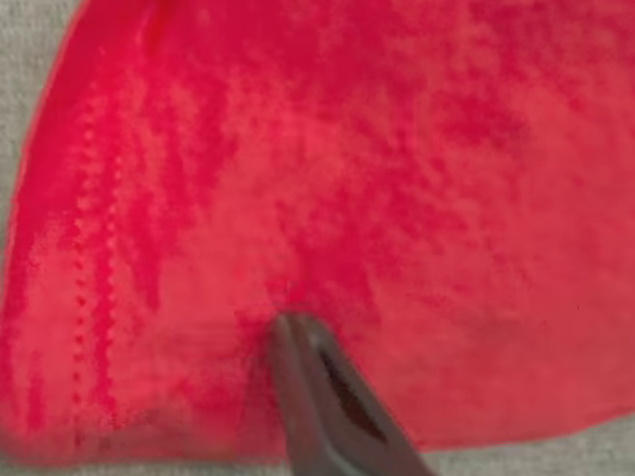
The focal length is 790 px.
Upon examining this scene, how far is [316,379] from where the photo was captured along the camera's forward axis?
0.093 m

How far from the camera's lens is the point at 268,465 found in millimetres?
115

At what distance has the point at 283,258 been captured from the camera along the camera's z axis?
105mm

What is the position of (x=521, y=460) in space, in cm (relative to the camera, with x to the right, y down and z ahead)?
(3.2, 3.6, 13.6)

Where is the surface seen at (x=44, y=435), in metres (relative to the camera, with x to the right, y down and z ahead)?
(-0.033, 0.024, 0.090)

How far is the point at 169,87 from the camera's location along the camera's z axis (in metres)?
0.103

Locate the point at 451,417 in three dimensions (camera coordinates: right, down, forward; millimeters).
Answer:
(18, 25, 115)

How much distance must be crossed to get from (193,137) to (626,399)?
7.1 centimetres

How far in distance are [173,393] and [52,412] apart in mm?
16

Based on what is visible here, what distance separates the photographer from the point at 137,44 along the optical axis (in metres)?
0.102

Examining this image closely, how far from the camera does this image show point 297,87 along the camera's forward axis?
10.5cm

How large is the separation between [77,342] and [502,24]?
2.59 inches

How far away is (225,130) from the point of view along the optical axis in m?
0.104

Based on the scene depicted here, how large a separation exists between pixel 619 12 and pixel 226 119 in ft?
0.167

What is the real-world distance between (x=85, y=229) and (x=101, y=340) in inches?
0.56

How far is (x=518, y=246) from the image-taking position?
0.371ft

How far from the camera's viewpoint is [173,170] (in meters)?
0.102
